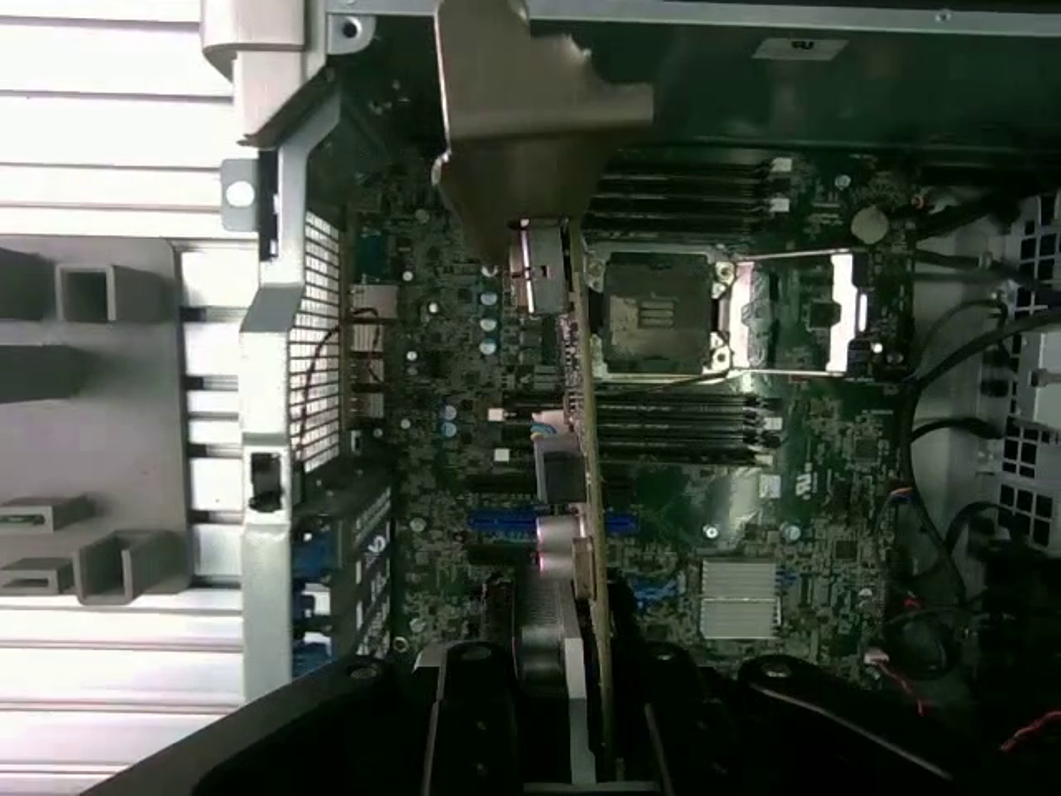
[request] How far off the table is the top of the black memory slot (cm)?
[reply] 2 centimetres
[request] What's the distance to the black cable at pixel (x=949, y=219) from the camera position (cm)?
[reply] 36 centimetres
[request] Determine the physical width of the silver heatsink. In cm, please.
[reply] 4 centimetres
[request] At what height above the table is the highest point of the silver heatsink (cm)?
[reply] 2 centimetres
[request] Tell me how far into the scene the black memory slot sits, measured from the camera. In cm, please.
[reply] 35 centimetres
